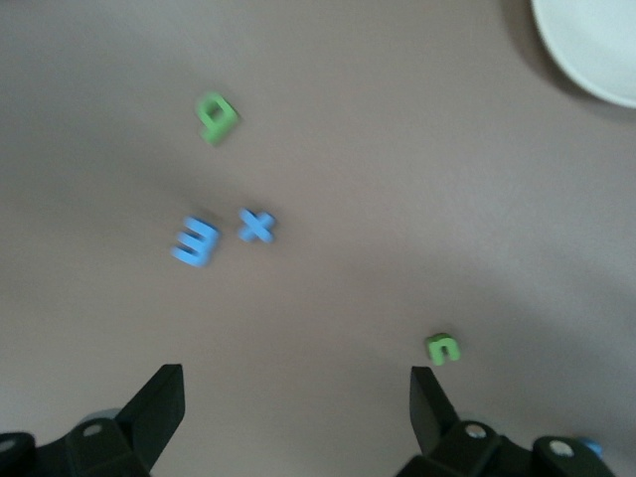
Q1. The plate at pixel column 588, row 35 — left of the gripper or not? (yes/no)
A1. No.

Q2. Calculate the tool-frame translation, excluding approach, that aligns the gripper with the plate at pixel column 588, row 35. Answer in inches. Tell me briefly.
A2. Move 7.7in to the right and 7.7in up.

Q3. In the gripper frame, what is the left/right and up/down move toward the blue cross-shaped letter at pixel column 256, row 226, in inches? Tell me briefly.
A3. Go 1.6in to the left and 2.5in up.

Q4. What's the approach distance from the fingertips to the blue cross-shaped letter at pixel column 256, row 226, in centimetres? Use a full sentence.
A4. Measured along the approach axis, the fingertips are short of the blue cross-shaped letter at pixel column 256, row 226 by 14.6cm.

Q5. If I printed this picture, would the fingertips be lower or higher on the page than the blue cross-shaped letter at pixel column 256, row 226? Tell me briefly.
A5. The fingertips are lower in the picture.

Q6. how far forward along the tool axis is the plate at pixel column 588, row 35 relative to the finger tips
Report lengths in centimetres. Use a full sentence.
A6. The approach-axis offset between the TCP and the plate at pixel column 588, row 35 is 11.9cm.

